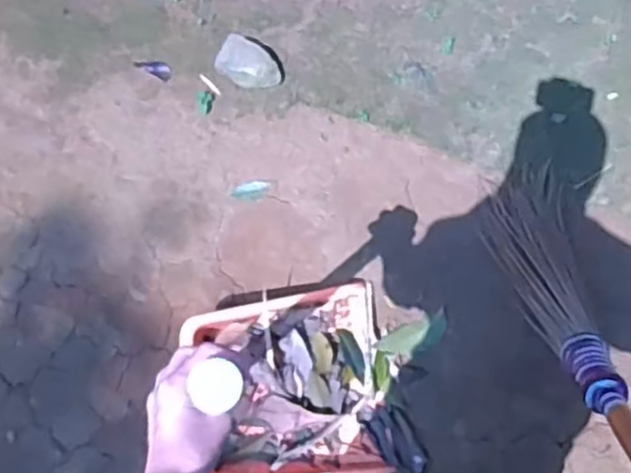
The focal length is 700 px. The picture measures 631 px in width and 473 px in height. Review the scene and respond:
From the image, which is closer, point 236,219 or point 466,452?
point 466,452

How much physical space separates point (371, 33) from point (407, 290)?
0.492 metres

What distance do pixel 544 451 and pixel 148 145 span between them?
2.832 ft

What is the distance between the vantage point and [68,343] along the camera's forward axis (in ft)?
4.018

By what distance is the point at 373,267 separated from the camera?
1.236 metres

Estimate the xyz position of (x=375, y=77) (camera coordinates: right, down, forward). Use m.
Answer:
(0.111, -0.296, 1.290)

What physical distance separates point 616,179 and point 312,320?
23.44 inches

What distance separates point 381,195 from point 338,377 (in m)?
0.334

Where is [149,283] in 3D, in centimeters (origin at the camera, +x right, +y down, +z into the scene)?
(-28.3, 8.0, 123.9)

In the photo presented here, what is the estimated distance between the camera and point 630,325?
1176mm

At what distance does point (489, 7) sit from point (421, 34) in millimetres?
144

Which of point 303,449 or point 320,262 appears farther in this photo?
point 320,262

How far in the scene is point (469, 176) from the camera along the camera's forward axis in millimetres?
1244

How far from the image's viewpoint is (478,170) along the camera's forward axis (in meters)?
1.244

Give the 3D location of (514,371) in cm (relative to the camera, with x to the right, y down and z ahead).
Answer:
(33.0, 22.4, 116.3)

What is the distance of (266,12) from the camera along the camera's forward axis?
133.9 cm

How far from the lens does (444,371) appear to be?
1170 millimetres

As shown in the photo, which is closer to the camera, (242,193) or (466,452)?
(466,452)

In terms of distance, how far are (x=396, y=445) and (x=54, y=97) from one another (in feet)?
2.865

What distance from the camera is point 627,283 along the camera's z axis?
1.200 m

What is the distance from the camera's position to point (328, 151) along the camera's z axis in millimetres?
1287
